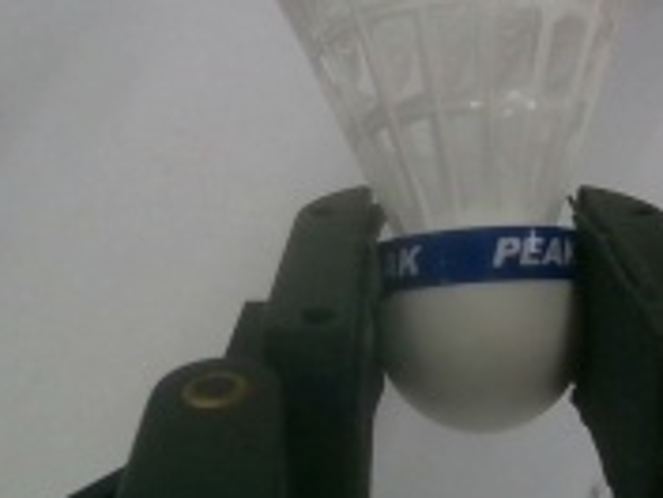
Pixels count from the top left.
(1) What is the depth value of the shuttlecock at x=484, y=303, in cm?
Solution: 9.0 cm
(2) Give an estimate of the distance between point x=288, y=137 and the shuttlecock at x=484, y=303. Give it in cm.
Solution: 16.4 cm
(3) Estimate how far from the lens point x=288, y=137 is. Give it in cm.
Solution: 24.6 cm
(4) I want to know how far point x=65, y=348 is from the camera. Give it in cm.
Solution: 21.8 cm
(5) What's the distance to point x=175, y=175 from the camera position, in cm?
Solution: 23.5 cm
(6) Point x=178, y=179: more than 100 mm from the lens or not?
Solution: yep
